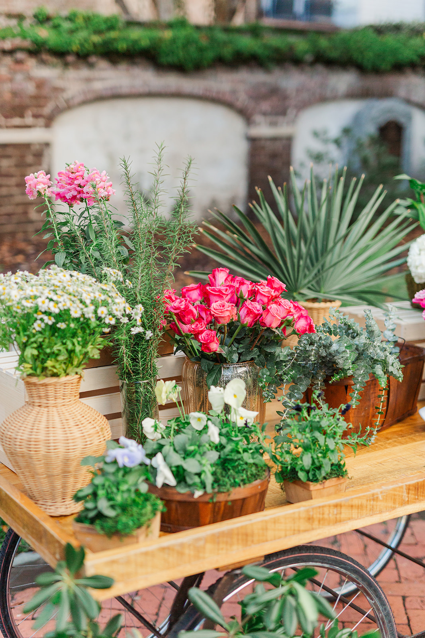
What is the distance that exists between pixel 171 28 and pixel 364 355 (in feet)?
17.9

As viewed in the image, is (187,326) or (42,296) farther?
(187,326)

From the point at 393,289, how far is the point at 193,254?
2.24 m

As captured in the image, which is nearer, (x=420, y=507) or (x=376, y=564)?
(x=420, y=507)

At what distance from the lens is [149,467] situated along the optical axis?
1141mm

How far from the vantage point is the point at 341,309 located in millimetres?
2166

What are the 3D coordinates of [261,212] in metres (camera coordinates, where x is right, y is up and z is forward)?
(0.19, 0.40, 2.13)

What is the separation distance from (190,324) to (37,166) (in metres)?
4.43

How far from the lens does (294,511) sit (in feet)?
3.83

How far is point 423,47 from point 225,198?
3.61 metres

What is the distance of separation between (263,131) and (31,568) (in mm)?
5330

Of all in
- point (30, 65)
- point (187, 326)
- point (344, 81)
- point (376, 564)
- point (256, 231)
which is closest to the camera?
point (187, 326)

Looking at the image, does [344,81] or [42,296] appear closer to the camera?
[42,296]

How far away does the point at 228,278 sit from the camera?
4.96ft

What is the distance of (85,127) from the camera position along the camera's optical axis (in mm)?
5500

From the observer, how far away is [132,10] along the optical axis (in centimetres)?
590

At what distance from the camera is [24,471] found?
1.21 m

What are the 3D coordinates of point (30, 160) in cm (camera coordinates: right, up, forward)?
(-168, 146, 523)

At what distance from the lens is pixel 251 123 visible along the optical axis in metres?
6.38

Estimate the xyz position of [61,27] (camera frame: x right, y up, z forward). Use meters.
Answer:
(-1.40, 2.70, 5.27)

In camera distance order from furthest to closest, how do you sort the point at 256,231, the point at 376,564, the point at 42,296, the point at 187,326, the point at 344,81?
the point at 344,81 > the point at 376,564 > the point at 256,231 > the point at 187,326 > the point at 42,296

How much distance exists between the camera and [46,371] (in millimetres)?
1195

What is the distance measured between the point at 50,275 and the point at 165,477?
501mm
